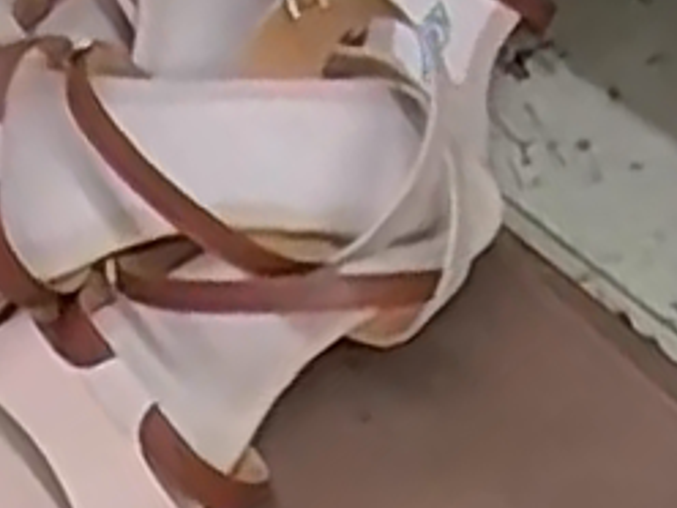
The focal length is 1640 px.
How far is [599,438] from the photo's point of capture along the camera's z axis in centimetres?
53.0

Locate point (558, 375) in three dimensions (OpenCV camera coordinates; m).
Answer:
(0.073, 0.040, 0.548)

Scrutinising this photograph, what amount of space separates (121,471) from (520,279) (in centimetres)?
17.3

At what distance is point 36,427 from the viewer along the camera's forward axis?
18.68 inches

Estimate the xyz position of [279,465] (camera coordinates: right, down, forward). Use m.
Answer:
(-0.018, 0.065, 0.509)

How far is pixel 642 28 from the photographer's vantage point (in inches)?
28.01

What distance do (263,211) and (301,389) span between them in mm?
58

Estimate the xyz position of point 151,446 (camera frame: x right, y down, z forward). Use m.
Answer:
(-0.055, 0.057, 0.482)

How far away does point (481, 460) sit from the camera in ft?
1.702

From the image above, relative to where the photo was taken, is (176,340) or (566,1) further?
(566,1)

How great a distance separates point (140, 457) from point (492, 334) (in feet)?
0.463

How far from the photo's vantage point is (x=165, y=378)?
0.515 metres

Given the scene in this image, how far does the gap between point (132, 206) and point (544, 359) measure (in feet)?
0.483

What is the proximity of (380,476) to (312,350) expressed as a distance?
4.5 cm

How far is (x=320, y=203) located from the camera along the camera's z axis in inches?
20.76

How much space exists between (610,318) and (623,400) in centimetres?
3.8

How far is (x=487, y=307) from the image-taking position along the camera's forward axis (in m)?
0.565

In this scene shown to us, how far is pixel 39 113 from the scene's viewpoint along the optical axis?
510 mm

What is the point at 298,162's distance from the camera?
533mm
